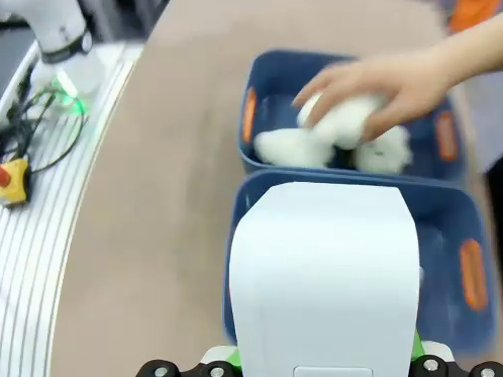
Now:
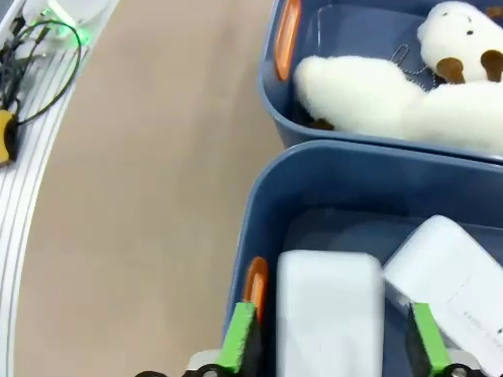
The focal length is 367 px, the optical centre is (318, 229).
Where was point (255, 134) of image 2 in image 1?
[229, 176]
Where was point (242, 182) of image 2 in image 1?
[223, 202]
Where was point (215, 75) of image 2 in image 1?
[202, 140]
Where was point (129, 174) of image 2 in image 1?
[150, 200]
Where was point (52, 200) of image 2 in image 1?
[92, 217]
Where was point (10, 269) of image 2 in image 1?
[28, 285]
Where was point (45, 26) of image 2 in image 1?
[52, 94]
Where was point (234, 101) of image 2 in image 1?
[215, 156]
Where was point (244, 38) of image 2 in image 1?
[219, 117]
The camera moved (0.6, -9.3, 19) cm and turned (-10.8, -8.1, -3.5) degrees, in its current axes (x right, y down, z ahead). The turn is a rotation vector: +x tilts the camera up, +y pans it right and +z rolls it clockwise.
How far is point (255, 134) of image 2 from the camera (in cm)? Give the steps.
Same point in image 1: (229, 176)
Lens distortion: small
With the camera's turn undone = (229, 176) rotated by (10.8, 8.1, 3.5) degrees = (285, 101)
Disparity in y = 101 - 134 = -33 px
Pixels from centre = 101 - 229 = -128 px
Depth = (focal length * move down - pixels from centre * move ahead) / disparity = (367 * (-9.3) - (-128) * 19) / (-33) = (-3413.1 - (-2432)) / (-33) = -981.1 / (-33) = 29.7 cm
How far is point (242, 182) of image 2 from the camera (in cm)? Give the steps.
Same point in image 1: (223, 202)
Lens distortion: small
With the camera's turn undone = (223, 202) rotated by (10.8, 8.1, 3.5) degrees = (279, 128)
Disparity in y = 128 - 182 = -54 px
Pixels from centre = 128 - 229 = -101 px
Depth = (focal length * move down - pixels from centre * move ahead) / disparity = (367 * (-9.3) - (-101) * 19) / (-54) = (-3413.1 - (-1919)) / (-54) = -1494.1 / (-54) = 27.7 cm
